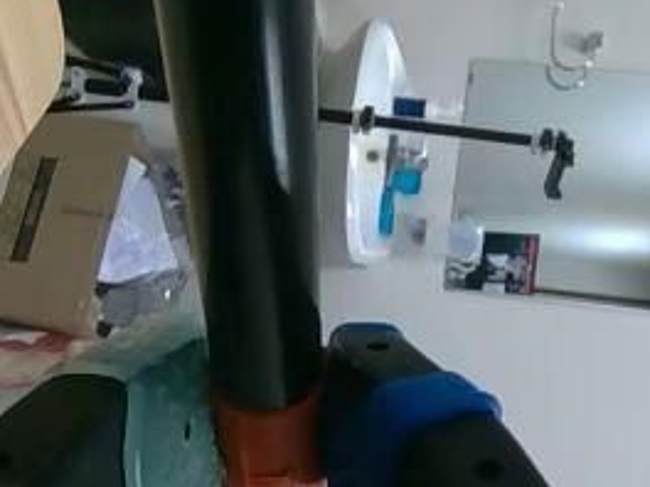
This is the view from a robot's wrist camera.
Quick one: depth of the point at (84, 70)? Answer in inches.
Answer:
I'd say 65.3 in.
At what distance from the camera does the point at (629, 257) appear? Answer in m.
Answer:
Approximately 2.346 m.
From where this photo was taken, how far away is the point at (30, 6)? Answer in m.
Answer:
0.582 m from the camera.
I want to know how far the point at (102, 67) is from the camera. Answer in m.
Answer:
Around 1.650 m.
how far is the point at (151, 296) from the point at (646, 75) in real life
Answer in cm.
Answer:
~131.7 cm
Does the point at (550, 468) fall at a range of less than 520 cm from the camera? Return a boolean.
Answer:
true
